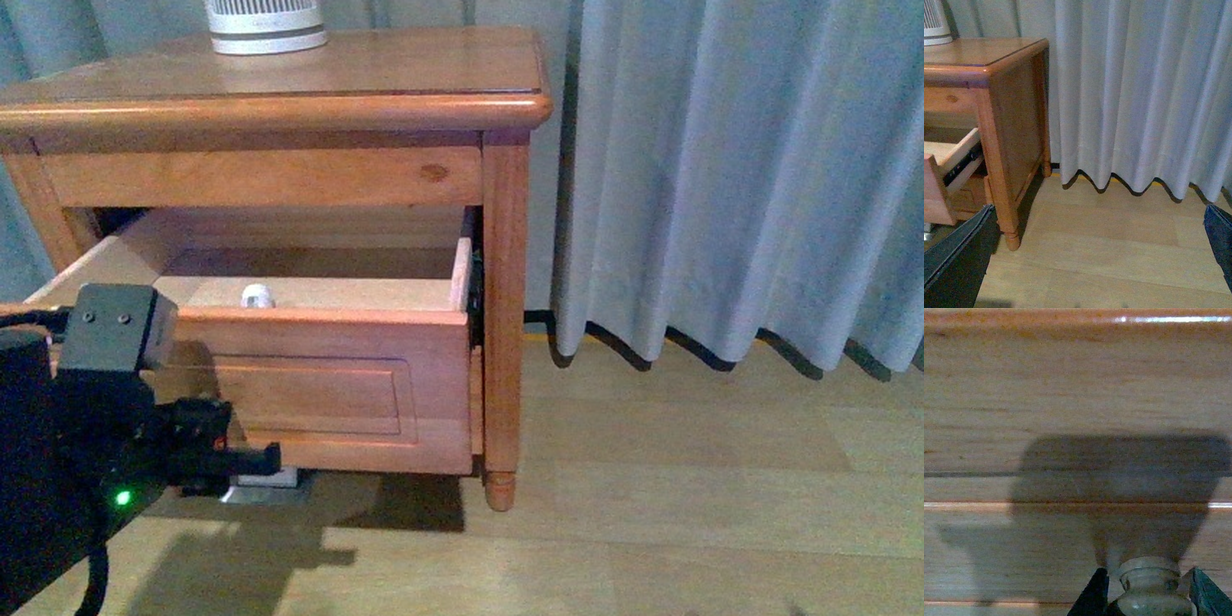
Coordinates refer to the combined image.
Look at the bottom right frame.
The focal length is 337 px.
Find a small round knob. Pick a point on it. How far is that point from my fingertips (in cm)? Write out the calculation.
Where the fingertips would meet: pixel (1147, 582), depth ≈ 10.2 cm
Small round knob: pixel (1151, 608), depth ≈ 8.3 cm
Ahead = object depth - fingertip depth = 8.3 - 10.2 = -1.9 cm
Right of the fingertips ≈ -0.1 cm
Down from the fingertips ≈ 0.3 cm
Straight-line distance = √(ahead² + right² + down²) = √((-1.9)² + (-0.1)² + 0.3²) = 1.9 cm
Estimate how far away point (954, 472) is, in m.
0.065
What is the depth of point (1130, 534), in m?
0.082
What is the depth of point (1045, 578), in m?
0.105
